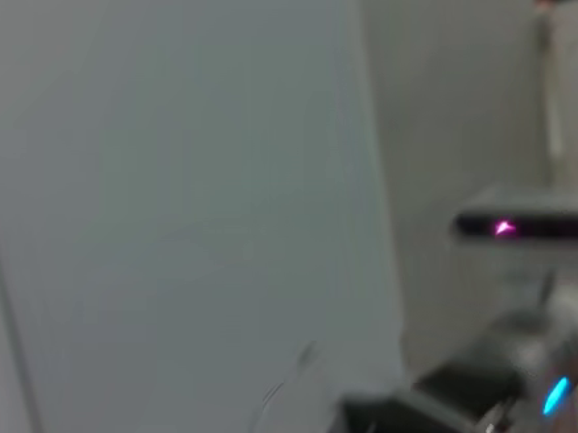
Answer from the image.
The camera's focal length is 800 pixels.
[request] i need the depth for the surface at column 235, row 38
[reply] About 72.9 centimetres
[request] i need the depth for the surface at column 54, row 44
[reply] About 73.5 centimetres
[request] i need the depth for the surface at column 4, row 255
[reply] About 79.5 centimetres
